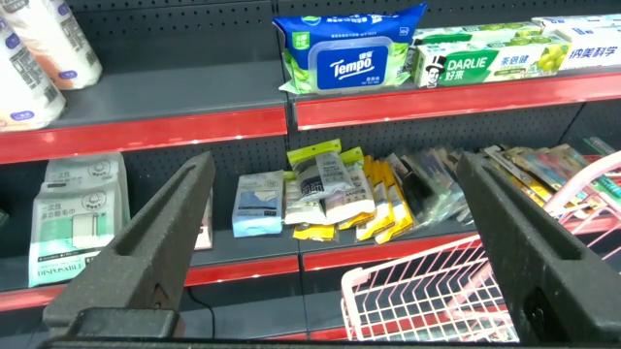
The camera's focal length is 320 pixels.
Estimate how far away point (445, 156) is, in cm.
87.9
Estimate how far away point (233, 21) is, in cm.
65.2
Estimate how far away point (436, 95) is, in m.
0.47
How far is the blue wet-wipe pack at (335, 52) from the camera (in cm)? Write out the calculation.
True span ≈ 16.6 cm
Endpoints: (284, 57), (408, 46)
Apparent span = sqrt((408 - 284)^2 + (57 - 46)^2) = 124 px
Depth = focal length * true span / apparent span = 320 * 16.6 / 124 = 42.8 cm
